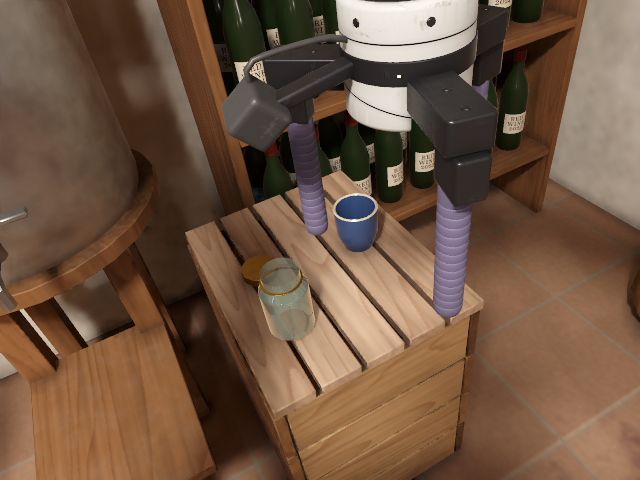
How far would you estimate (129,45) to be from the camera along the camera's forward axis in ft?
3.505

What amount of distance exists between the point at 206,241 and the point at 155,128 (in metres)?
0.415

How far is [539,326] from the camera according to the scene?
1.290 m

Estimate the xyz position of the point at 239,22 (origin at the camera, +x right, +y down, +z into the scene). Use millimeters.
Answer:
(-146, -396, 897)

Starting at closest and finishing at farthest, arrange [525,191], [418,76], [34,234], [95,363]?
[418,76], [34,234], [95,363], [525,191]

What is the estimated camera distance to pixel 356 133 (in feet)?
3.879

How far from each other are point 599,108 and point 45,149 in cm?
146.5

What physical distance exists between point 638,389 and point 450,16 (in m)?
1.216

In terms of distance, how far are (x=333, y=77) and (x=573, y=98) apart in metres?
1.549

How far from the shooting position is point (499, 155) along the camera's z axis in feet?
4.785

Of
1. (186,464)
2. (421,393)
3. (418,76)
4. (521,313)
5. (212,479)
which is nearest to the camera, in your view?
(418,76)

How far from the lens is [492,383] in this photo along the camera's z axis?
3.889 feet

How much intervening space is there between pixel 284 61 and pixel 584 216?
1.572m

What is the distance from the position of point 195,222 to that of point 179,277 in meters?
0.193

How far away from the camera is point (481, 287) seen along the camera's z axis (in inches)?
55.63

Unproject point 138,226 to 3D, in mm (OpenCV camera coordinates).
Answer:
(-299, -22, 813)

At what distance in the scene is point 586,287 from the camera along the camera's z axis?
4.483 feet

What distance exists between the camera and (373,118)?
25.2 centimetres

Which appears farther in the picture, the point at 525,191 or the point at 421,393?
the point at 525,191

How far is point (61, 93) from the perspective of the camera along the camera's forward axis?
26.37 inches

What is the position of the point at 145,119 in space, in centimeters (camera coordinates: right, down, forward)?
(-41.4, -28.6, 117.1)

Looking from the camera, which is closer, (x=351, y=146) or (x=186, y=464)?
(x=186, y=464)

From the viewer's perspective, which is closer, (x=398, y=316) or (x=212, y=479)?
(x=398, y=316)
